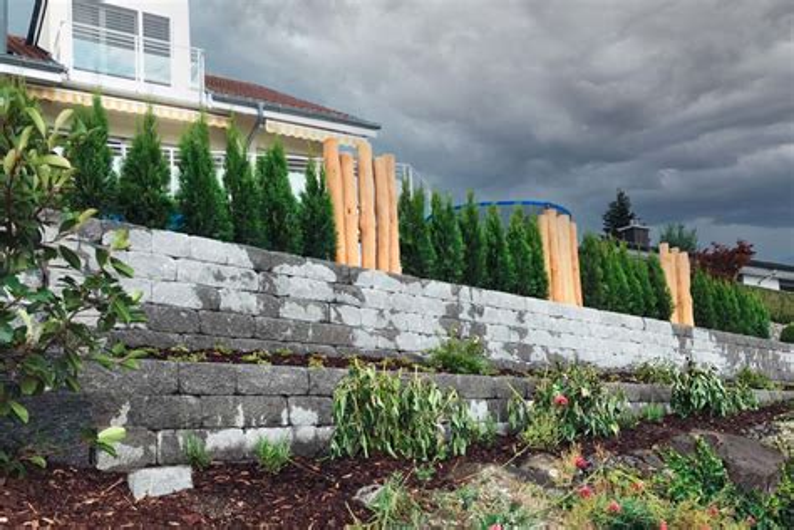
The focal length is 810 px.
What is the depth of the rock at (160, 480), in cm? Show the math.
Opposite edges: (127, 485), (192, 474)
Actual size ~ 34.9 cm
Size in pixels = sqrt((192 - 127)**2 + (485 - 474)**2) = 66 px
Distance from the camera = focal length * actual size / size in pixels = 810 * 34.9 / 66 = 428.3 cm
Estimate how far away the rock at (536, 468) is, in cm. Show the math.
Opposite edges: (519, 470), (558, 470)
Actual size ~ 28.8 cm
Size in pixels = 558 - 519 = 39 px
Distance from the camera = focal length * actual size / size in pixels = 810 * 28.8 / 39 = 598.2 cm
